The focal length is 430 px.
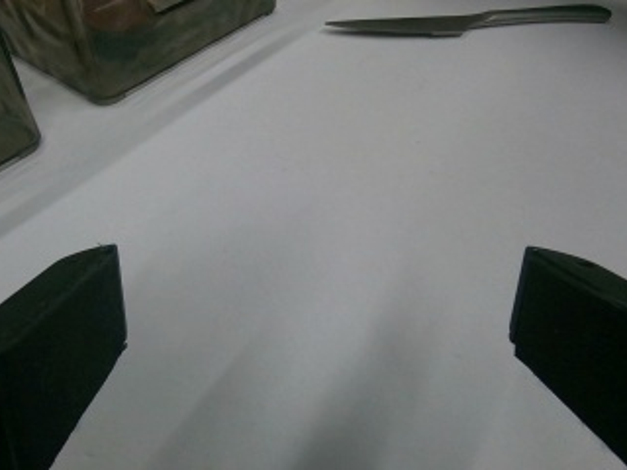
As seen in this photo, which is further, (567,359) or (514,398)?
(514,398)

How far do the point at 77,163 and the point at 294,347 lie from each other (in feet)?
0.405

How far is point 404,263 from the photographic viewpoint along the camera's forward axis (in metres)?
0.170

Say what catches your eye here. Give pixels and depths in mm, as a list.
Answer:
- knife (463, 20): 296 mm

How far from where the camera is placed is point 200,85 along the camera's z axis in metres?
0.222

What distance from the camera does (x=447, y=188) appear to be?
0.660 ft

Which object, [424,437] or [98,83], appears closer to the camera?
[424,437]

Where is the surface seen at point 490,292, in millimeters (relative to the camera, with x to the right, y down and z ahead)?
(67, 22, 168)

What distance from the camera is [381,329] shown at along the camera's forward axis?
15.0 centimetres

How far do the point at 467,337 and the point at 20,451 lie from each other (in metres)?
0.136

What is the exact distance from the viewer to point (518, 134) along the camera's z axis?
23.6cm

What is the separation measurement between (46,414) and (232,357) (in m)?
0.075

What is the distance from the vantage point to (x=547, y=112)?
25.3 cm

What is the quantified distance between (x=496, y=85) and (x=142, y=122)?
206 millimetres

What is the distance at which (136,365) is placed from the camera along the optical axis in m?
0.128

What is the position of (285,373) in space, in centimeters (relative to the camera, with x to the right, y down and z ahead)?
(-0.9, 4.4, 13.5)

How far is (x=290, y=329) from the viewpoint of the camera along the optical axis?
14.5 cm

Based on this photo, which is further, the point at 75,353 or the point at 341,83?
the point at 341,83
